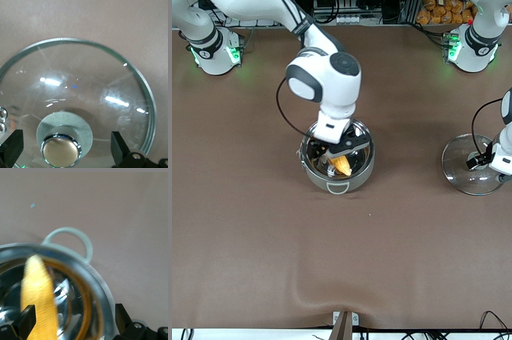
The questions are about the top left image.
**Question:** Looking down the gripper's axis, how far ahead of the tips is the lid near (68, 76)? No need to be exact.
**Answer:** 5 cm along the approach axis.

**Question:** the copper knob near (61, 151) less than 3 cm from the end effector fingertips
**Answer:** Yes.

